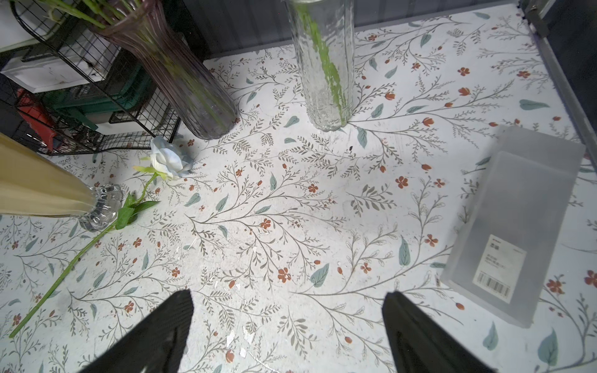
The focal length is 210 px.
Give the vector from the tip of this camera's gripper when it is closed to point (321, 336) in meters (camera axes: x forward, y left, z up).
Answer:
(0.159, -0.039, -0.124)

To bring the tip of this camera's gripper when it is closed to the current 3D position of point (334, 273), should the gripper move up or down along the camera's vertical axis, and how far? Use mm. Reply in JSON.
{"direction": "down", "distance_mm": 62}

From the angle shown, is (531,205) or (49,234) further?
(49,234)

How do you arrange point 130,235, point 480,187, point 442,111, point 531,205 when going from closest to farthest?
point 531,205, point 480,187, point 442,111, point 130,235

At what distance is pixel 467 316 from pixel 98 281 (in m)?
0.548

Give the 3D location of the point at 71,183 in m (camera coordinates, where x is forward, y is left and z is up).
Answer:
(0.354, 0.370, -0.001)

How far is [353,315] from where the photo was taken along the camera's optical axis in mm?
254

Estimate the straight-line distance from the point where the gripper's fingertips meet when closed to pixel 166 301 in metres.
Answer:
0.051

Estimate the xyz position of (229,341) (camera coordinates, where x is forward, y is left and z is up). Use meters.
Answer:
(0.278, 0.080, -0.197)

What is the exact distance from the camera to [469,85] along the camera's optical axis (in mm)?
329

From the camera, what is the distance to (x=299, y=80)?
0.429 metres

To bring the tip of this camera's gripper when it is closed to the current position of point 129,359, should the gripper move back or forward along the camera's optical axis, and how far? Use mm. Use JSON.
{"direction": "back", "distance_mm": 37}

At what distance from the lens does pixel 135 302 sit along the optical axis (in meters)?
0.334

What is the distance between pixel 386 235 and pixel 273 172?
7.69 inches

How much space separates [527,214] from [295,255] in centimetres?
26.9

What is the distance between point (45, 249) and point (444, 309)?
27.57 inches

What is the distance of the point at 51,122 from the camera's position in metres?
0.447

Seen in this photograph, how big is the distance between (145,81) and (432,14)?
0.563 metres

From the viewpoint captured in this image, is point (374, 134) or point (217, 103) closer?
point (374, 134)

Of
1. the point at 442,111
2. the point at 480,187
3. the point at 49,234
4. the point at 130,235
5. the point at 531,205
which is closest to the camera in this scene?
the point at 531,205

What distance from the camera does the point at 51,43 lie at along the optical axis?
26.6cm

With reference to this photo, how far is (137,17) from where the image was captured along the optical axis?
23.7 centimetres

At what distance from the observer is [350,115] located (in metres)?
0.351

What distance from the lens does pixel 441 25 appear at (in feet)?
1.271

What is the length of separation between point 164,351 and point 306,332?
0.762 ft

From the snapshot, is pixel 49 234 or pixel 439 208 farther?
pixel 49 234

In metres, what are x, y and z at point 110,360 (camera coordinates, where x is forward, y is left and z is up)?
(0.056, 0.048, -0.044)
